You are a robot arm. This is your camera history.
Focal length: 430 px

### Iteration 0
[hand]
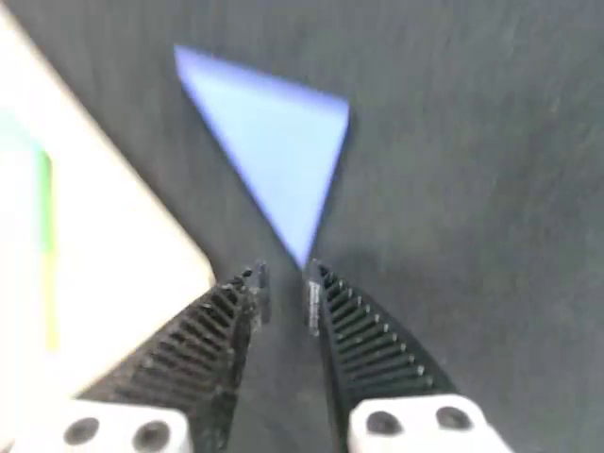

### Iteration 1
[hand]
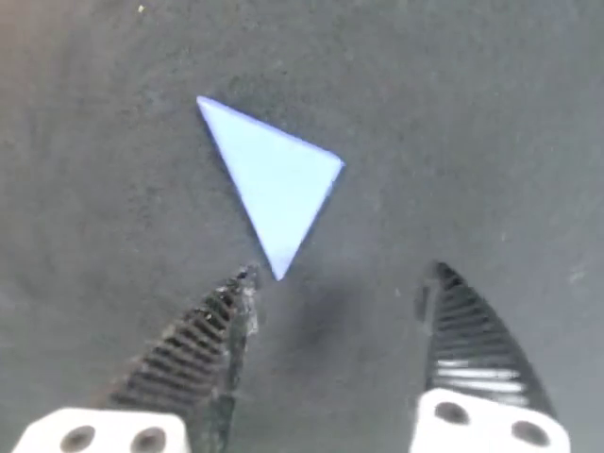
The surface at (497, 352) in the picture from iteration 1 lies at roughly 9.1 centimetres from the camera.
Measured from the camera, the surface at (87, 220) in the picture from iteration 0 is 13.5 centimetres away.
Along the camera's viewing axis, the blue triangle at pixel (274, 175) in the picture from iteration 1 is 14.8 centimetres out.
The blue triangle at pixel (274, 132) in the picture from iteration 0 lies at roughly 13.5 centimetres from the camera.
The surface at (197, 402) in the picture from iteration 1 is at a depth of 8.2 centimetres.
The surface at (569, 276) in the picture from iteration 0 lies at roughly 17.2 centimetres from the camera.
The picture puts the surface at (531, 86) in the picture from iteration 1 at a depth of 15.9 centimetres.
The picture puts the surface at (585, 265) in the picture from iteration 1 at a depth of 20.9 centimetres.
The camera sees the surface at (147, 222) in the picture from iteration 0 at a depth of 13.6 centimetres.
